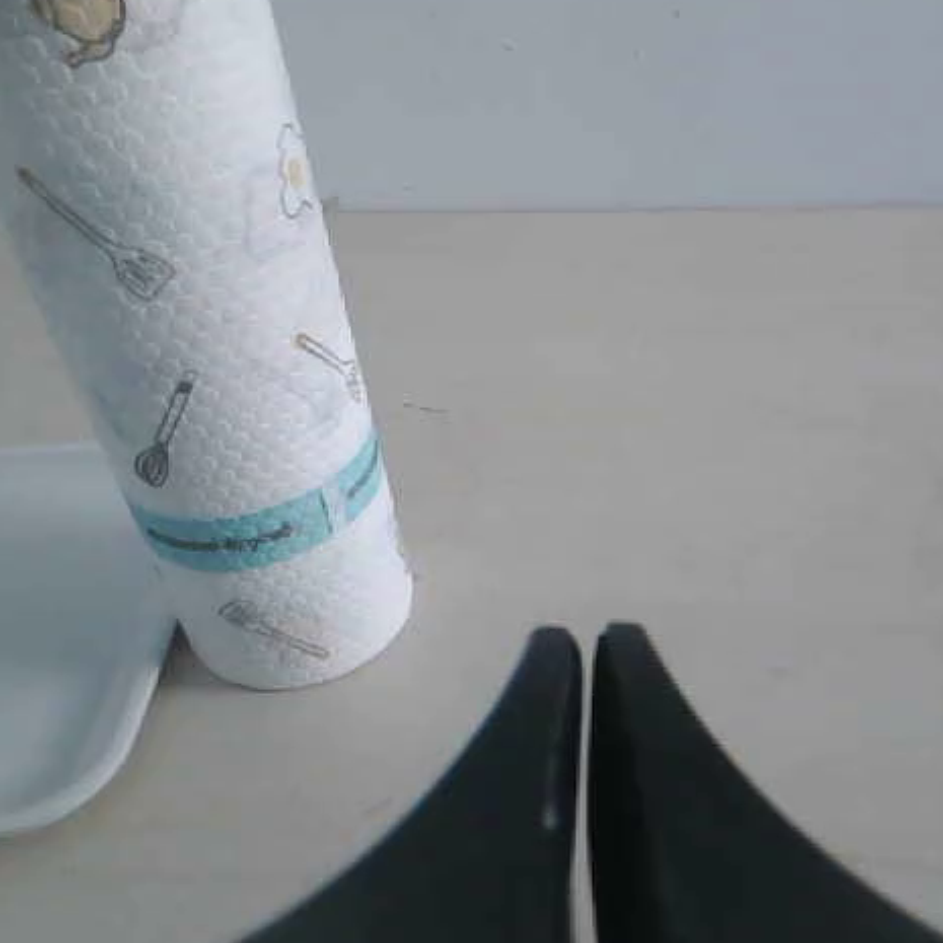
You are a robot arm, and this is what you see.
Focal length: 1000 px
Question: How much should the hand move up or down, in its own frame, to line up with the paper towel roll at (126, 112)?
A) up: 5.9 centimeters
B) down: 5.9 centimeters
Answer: A

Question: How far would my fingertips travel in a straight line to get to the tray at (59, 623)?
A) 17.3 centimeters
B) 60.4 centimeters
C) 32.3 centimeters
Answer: C

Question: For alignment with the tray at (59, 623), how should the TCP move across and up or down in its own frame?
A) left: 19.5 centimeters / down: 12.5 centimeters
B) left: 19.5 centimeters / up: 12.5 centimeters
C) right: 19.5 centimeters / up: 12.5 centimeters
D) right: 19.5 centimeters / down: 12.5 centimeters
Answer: A

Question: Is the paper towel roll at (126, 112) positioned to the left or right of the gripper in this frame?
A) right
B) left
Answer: B

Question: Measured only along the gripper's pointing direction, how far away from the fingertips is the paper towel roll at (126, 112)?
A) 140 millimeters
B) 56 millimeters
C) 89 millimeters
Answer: A

